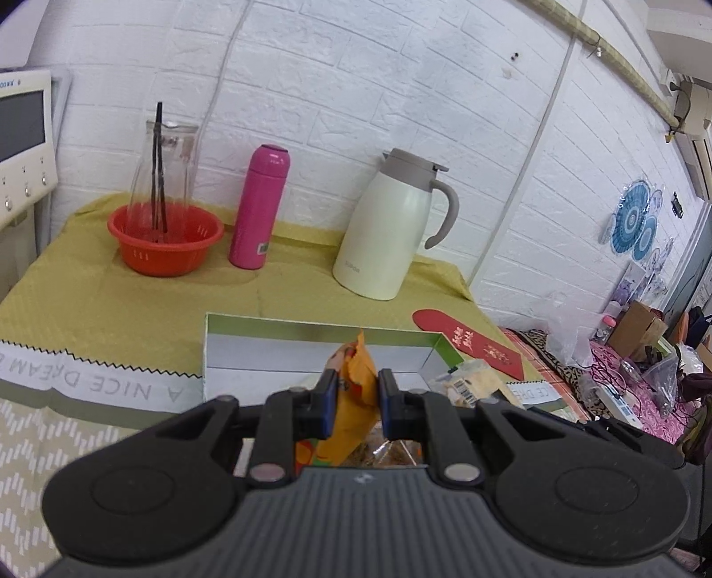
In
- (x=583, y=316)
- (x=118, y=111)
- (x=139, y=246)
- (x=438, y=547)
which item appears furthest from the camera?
(x=583, y=316)

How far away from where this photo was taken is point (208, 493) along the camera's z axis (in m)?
0.049

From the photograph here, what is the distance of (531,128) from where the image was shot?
643 millimetres

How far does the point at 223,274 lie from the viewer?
0.481 metres

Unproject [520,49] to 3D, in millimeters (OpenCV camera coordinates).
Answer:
(342, -547, 523)

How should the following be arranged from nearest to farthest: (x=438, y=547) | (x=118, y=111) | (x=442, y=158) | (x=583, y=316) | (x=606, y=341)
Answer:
(x=438, y=547) → (x=118, y=111) → (x=442, y=158) → (x=583, y=316) → (x=606, y=341)

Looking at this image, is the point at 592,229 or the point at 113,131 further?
the point at 592,229

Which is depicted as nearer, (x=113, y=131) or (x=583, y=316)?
(x=113, y=131)

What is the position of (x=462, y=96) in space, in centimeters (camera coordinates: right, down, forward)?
(19.3, -40.2, 56.1)

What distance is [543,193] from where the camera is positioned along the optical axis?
75.4 centimetres

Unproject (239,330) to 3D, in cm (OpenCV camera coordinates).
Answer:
(-12.1, 3.3, 29.8)

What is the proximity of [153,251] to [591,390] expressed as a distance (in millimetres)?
1049

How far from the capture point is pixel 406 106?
0.546 m

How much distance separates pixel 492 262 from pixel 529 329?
38.5 cm

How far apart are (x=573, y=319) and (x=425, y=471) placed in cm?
102.2

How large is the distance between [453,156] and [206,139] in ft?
1.577

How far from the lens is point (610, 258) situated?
1024mm

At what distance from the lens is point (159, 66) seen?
1.192 feet

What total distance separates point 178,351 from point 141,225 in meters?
0.210

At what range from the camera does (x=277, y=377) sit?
337 mm

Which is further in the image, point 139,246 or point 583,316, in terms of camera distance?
point 583,316

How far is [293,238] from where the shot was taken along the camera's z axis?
1.997ft

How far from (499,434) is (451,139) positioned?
25.82 inches
